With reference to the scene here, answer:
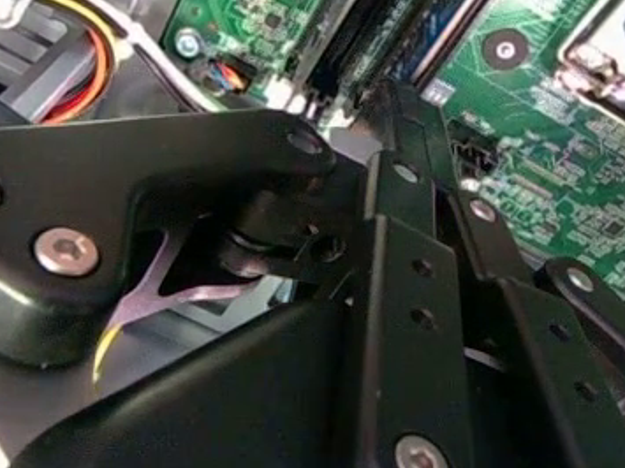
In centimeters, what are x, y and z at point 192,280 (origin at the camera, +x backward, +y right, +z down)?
(-11.6, -1.9, 0.7)

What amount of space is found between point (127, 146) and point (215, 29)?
9.8cm

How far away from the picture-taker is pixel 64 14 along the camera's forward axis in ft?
0.561

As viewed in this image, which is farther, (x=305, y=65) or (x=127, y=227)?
(x=305, y=65)

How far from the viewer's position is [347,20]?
0.175m

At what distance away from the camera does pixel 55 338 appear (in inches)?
2.99

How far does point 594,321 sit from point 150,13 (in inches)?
5.65

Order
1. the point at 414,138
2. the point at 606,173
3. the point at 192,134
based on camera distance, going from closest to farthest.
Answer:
the point at 192,134, the point at 414,138, the point at 606,173

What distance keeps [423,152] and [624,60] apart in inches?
2.81

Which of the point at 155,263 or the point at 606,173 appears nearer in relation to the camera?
the point at 155,263

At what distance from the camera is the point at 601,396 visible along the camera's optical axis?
86 mm

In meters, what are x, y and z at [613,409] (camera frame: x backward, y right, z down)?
(-0.085, 0.037, 0.021)

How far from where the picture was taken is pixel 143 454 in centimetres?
6.4

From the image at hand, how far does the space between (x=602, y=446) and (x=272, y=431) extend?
1.45 inches

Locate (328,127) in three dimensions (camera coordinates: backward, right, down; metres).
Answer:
(-0.188, 0.004, -0.029)

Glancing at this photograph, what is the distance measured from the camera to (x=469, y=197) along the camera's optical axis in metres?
0.132

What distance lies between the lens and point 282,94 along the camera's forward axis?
177 mm

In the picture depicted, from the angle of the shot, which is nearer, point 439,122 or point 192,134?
point 192,134

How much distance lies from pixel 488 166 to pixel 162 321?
14.0cm

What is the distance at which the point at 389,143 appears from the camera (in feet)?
0.465

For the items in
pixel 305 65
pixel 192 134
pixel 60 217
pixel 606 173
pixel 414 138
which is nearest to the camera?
pixel 60 217

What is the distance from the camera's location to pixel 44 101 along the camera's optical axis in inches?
6.19

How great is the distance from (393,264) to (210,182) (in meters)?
0.030
